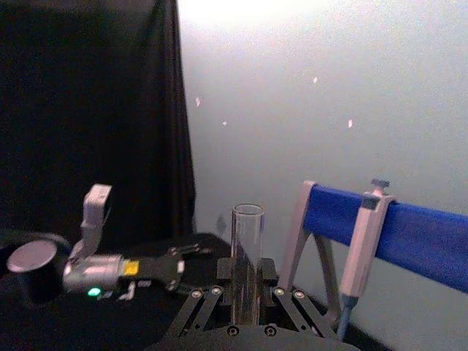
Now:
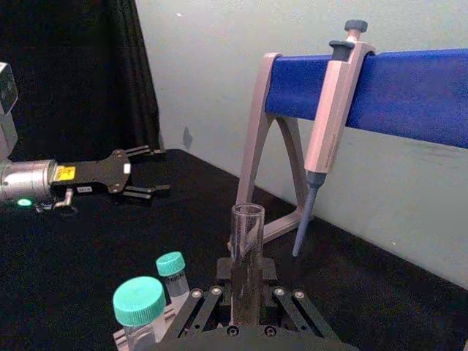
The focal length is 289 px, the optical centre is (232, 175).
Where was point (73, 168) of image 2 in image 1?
[136, 264]
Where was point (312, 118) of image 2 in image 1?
[346, 244]
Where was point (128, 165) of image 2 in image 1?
[182, 264]
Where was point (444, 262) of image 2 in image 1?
out of view
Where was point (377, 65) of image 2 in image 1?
[399, 213]
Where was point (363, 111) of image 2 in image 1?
[389, 247]
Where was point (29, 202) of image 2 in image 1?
[98, 292]
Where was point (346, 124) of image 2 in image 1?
[375, 256]
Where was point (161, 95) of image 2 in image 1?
[199, 183]
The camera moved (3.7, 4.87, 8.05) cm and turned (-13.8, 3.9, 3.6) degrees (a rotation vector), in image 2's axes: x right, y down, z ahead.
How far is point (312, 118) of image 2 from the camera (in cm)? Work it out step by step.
Same point in image 1: (346, 244)
Lens distortion: small
Without the rotation = (346, 244) rotated by (13.8, -3.9, -3.6) degrees = (323, 166)
Disparity in y = 166 - 118 = 48 px
Pixels from centre = 166 - 175 = -9 px
Depth = (focal length · move down - pixels from centre · move ahead) / disparity = (289 · 4.87 - (-9) · 8.05) / 48 = (1407.43 - (-72.45)) / 48 = 1479.88 / 48 = 30.8 cm
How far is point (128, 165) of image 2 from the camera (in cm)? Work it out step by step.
Same point in image 1: (182, 264)
Lens distortion: small
Without the rotation = (182, 264) rotated by (13.8, -3.9, -3.6) degrees = (167, 196)
Disparity in x = 167 - 128 = 39 px
Pixels from centre = 167 - 232 = -65 px
Depth = (focal length · move right - pixels from centre · move ahead) / disparity = (289 · 3.7 - (-65) · 8.05) / 39 = (1069.3 - (-523.25)) / 39 = 1592.55 / 39 = 40.8 cm
